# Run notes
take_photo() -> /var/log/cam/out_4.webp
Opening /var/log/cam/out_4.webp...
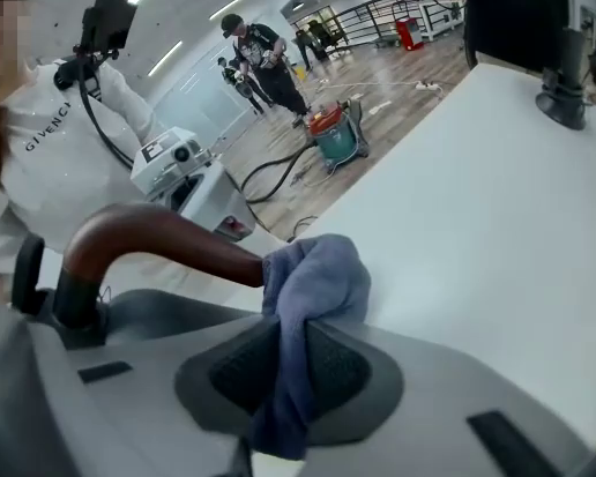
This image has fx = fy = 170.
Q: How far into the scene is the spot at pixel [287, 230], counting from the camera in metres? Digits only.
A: 1.417
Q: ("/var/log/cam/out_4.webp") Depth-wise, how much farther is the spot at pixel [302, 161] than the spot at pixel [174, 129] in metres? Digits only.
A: 1.536
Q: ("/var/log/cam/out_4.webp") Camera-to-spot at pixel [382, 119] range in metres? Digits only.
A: 1.354
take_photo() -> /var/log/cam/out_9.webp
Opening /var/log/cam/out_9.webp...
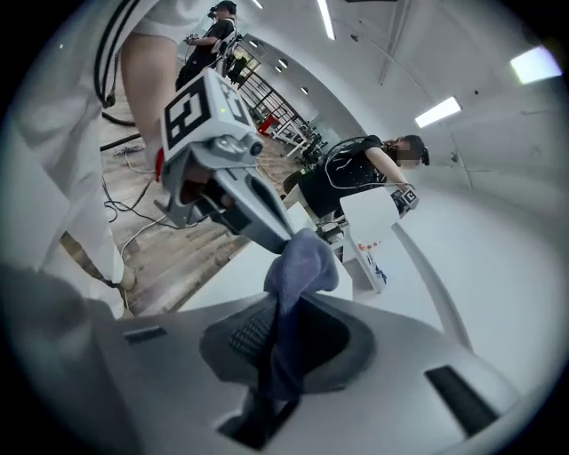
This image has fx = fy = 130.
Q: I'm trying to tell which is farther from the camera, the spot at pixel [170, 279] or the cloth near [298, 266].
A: spot at pixel [170, 279]
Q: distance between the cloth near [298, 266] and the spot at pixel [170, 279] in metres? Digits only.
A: 0.997
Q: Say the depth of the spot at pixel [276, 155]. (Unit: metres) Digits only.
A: 3.066
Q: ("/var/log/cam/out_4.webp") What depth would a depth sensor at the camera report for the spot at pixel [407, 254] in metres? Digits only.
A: 0.164
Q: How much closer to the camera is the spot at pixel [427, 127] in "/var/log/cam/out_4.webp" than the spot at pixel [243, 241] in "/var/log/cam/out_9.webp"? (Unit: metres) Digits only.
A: 1.055
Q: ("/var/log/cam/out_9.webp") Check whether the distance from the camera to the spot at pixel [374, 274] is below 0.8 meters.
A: no
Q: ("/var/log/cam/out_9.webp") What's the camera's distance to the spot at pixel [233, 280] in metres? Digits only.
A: 0.259
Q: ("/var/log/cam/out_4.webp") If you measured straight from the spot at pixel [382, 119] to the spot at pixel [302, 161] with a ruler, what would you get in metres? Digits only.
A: 0.903
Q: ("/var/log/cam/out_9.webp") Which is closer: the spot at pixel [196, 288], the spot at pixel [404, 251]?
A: spot at pixel [196, 288]
